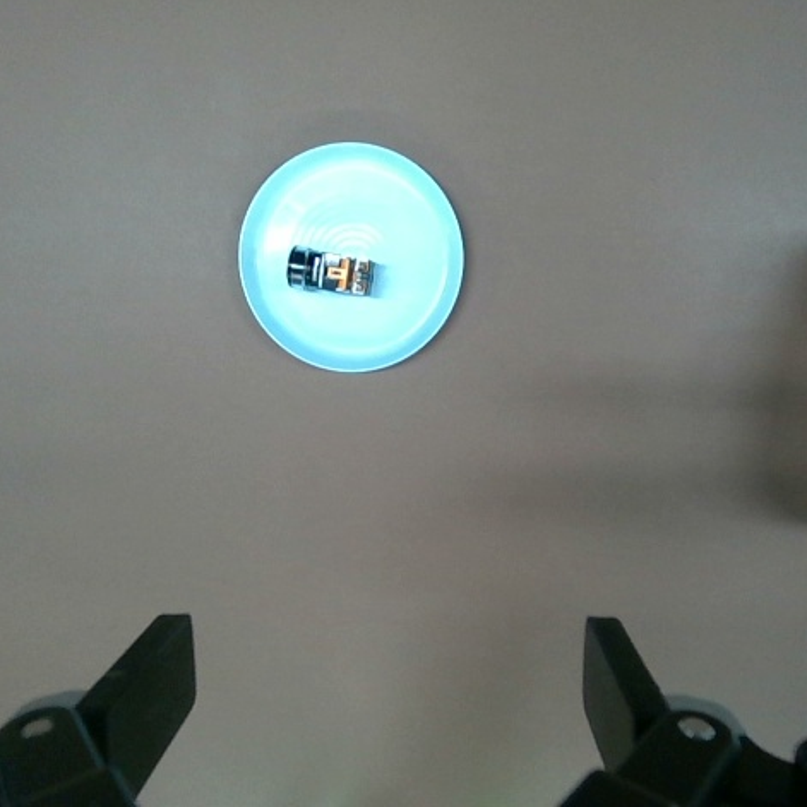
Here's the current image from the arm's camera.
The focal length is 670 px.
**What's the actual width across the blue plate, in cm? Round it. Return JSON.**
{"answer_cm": 19}

